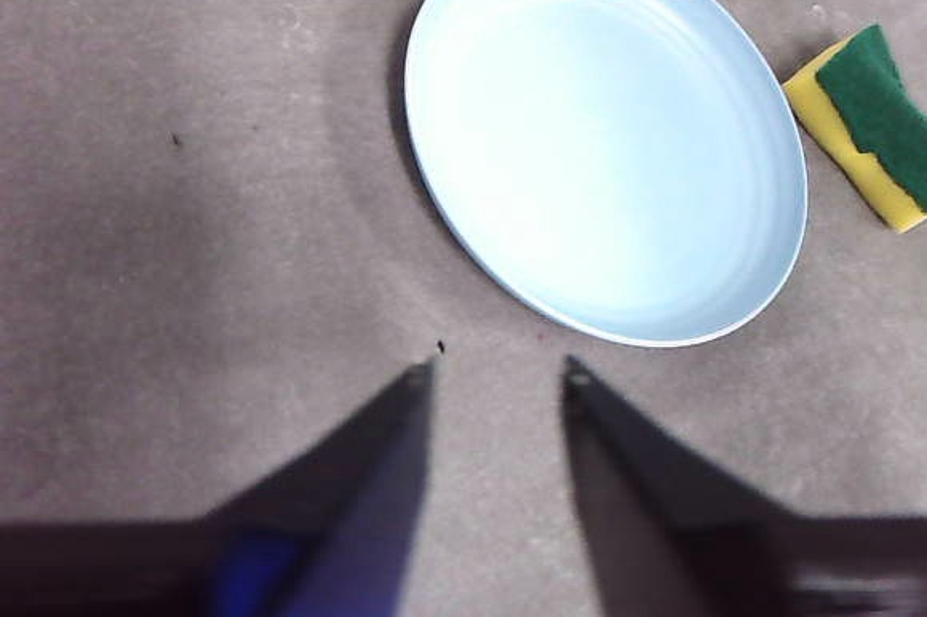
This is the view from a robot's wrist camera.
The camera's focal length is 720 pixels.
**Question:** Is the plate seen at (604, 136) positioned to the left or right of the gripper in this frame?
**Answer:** right

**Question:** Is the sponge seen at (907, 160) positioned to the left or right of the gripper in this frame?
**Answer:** right

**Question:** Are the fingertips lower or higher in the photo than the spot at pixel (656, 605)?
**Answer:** higher

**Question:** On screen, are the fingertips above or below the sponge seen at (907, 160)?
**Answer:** below

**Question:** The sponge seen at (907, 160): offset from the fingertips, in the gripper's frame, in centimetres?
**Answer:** 21.4 to the right, 2.7 down and 26.9 forward

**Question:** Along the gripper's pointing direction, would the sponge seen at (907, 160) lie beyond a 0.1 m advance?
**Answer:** yes

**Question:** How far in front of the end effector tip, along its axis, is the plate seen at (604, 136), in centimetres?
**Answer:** 23.5

